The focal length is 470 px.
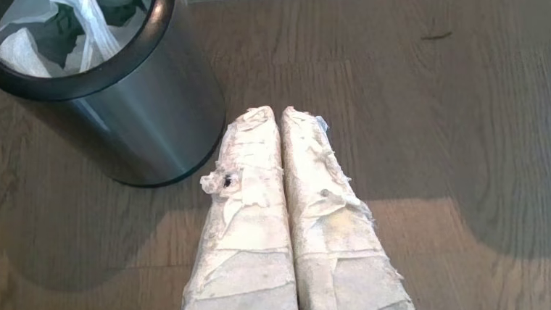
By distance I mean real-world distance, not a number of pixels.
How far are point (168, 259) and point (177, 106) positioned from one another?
262 mm

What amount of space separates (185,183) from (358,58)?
1.131ft

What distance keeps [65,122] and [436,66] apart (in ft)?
1.892

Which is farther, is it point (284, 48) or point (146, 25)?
point (284, 48)

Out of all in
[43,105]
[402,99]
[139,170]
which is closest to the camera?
[43,105]

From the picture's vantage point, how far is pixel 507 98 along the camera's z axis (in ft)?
2.486

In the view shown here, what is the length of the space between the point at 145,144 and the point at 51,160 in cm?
26.5

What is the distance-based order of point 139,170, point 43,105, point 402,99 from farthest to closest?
1. point 402,99
2. point 139,170
3. point 43,105

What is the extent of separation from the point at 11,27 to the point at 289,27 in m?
0.461

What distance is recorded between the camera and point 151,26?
0.414 m

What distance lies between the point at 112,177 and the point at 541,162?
0.638m

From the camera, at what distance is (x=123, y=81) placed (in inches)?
16.00

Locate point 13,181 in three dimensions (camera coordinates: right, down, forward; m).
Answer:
(-0.415, 0.042, 0.708)

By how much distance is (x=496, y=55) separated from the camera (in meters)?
0.778

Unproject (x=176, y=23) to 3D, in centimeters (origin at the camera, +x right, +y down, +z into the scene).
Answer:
(-9.6, -12.7, 44.4)

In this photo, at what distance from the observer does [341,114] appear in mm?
746

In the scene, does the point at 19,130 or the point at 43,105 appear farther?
the point at 19,130

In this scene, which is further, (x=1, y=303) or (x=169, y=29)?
(x=1, y=303)

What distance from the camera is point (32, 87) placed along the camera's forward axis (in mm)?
392

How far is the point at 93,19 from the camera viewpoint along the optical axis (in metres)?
0.413

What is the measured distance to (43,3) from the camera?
43.4 centimetres

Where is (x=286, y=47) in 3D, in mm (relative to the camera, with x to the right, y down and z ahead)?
(15, -179, 780)

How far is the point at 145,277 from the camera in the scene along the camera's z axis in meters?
0.669
